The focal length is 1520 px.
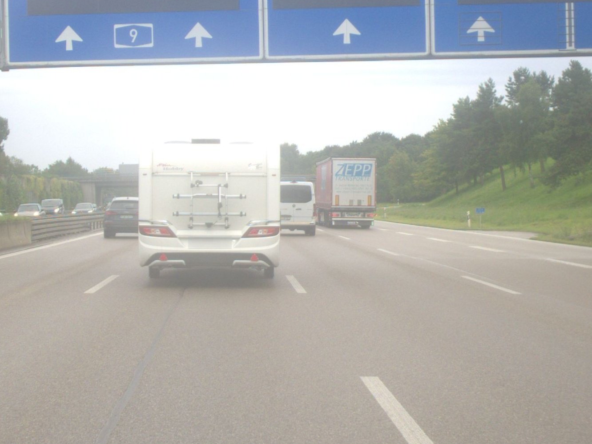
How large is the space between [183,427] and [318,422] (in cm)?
93

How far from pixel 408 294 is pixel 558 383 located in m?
11.8

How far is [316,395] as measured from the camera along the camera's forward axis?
470 inches

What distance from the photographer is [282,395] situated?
39.2 ft

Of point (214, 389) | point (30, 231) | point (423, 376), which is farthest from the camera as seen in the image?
point (30, 231)

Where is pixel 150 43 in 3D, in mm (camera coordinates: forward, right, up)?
(40975, -3917, 4781)

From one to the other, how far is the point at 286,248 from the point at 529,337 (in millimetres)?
8352

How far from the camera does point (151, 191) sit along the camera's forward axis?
24.8m

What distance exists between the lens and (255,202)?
24969 millimetres

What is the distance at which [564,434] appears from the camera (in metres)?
10.1

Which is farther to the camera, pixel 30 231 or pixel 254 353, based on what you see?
pixel 30 231

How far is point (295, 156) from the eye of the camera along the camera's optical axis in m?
25.0

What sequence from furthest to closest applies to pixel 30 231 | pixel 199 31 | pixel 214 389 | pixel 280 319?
pixel 30 231 > pixel 199 31 > pixel 280 319 > pixel 214 389

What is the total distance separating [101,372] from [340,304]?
899cm

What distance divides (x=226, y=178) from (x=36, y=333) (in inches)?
323

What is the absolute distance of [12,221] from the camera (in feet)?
148

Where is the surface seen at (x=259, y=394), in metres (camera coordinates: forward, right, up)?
(12.17, -0.29, -1.37)

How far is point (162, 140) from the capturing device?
82.5 ft

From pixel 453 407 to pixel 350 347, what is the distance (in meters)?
4.49

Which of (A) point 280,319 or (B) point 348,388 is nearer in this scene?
(B) point 348,388

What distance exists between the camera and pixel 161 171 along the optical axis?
24.9 meters

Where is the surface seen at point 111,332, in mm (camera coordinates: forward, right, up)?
(17434, -2112, -1256)

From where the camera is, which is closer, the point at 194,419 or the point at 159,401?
the point at 194,419
